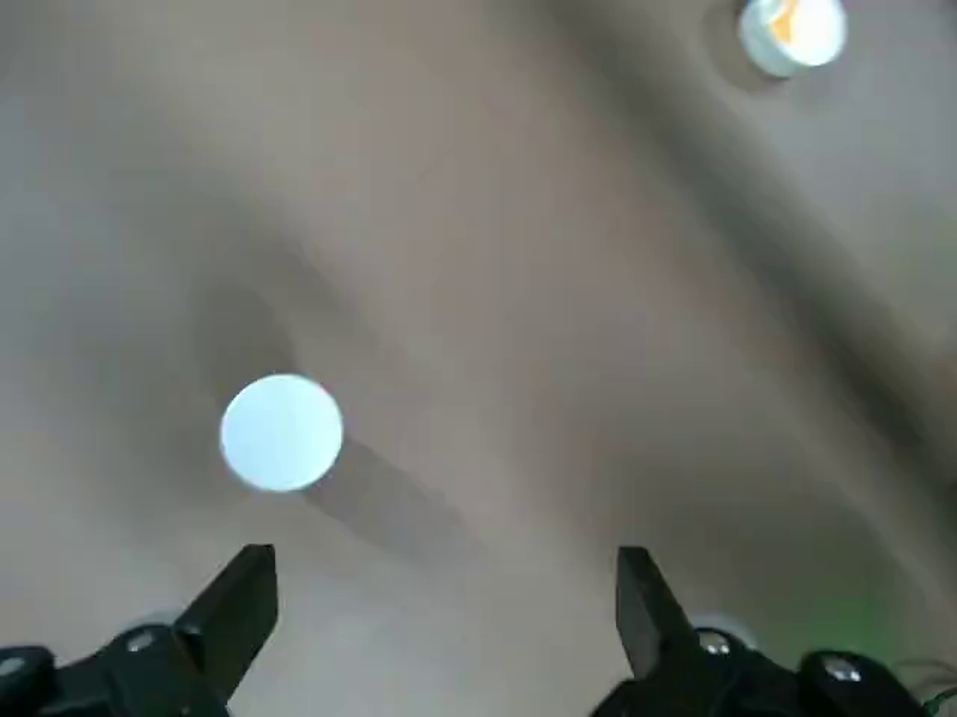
What is the depth gap between the gripper fingertips and the oil pot at (x=281, y=435), along the approach direction only? [mm] Leave out the unit. 135
How far apart sideways are the gripper tips and the oil pot at (x=281, y=435), and in what direction? [mm] Leave out the unit. Positive means left. 94
